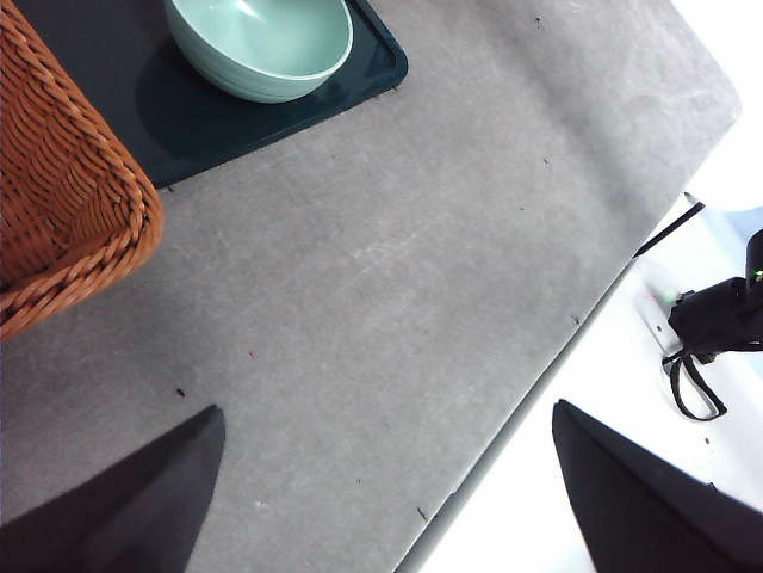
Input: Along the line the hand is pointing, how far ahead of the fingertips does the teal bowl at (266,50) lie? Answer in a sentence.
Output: The approach-axis offset between the TCP and the teal bowl is 32.3 cm.
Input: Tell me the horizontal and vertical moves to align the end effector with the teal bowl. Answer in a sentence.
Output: The gripper is lined up with the teal bowl once it moves 9.1 cm left and 9.3 cm up.
